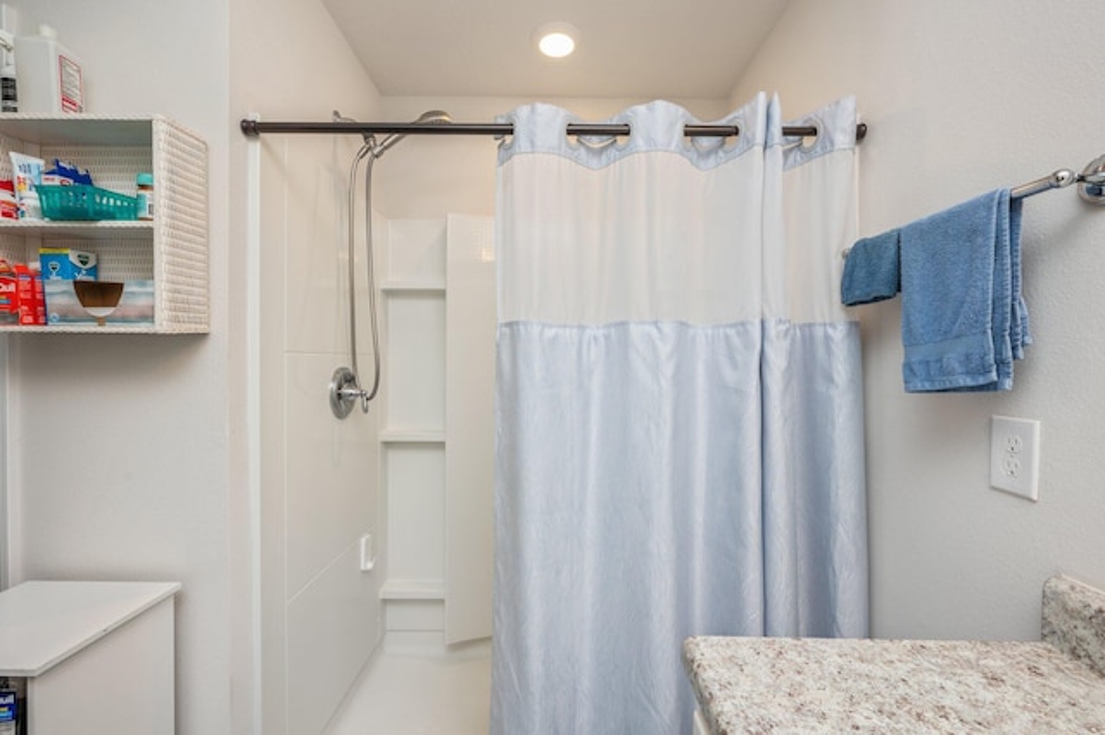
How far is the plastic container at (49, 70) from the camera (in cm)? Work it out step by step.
Edge pixels: (49, 26), (49, 114)
Real span ≈ 19.0 cm
Span in pixels = 114 − 26 = 88 px
Focal length ≈ 480 px
Depth = focal length × real span / span in pixels = 480 × 19.0 / 88 = 103.6 cm
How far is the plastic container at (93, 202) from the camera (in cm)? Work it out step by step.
Edge pixels: (39, 202), (138, 202)
Real span ≈ 20.8 cm
Span in pixels = 138 − 39 = 99 px
Depth = focal length × real span / span in pixels = 480 × 20.8 / 99 = 100.8 cm
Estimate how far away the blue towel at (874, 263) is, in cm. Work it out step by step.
Edge pixels: (871, 236), (871, 303)
Real span ≈ 15.0 cm
Span in pixels = 303 − 236 = 67 px
Depth = focal length × real span / span in pixels = 480 × 15.0 / 67 = 107.5 cm
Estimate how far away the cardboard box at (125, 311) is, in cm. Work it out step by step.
Edge pixels: (44, 302), (154, 301)
Real span ≈ 23.8 cm
Span in pixels = √((154 − 44)² + (302 − 301)²) = 110 px
Depth = focal length × real span / span in pixels = 480 × 23.8 / 110 = 103.9 cm
